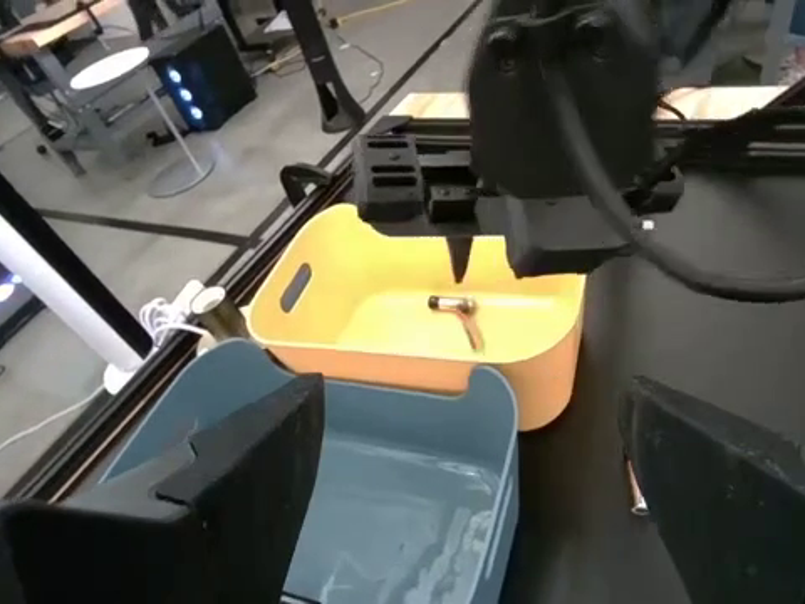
jaw tips to the blue bin located at <410, 522> forward along the approach axis	25.0 cm
lateral correction for the blue bin located at <410, 522>	left
